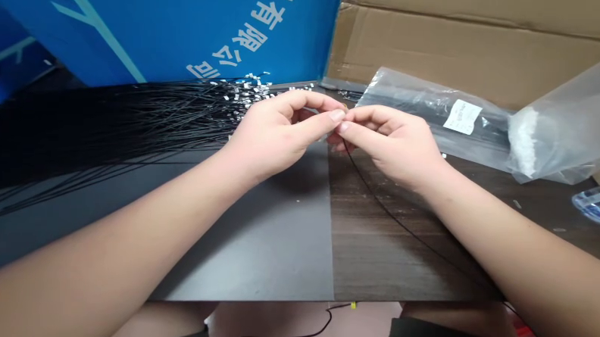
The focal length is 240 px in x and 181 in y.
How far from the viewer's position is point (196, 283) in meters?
0.24

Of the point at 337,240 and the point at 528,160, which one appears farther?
the point at 528,160

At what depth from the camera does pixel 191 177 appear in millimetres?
203

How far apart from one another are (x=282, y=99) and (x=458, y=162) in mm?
307

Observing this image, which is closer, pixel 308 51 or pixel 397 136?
pixel 397 136

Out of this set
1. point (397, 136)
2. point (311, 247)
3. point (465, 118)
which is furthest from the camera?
point (465, 118)

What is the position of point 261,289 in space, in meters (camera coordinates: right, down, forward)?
(-0.034, 0.142, 0.234)

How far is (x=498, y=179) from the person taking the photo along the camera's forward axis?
1.100ft

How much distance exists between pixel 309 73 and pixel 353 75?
0.293ft

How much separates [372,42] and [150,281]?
0.47 m

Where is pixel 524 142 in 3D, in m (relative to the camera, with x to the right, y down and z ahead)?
(0.339, -0.052, 0.336)

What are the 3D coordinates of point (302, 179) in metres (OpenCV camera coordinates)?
(0.004, 0.018, 0.316)

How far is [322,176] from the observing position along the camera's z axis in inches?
12.64

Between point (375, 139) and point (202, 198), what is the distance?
163mm

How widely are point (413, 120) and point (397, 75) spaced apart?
241 mm

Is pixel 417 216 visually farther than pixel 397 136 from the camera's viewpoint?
Yes

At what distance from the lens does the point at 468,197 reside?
212mm

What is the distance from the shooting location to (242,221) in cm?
27.6

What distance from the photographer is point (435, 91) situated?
39.1 centimetres

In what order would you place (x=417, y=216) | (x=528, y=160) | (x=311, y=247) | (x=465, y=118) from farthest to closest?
(x=465, y=118), (x=528, y=160), (x=417, y=216), (x=311, y=247)

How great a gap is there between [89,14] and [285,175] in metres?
0.34

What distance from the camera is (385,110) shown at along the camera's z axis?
0.23m

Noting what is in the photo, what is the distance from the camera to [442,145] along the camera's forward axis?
14.52 inches
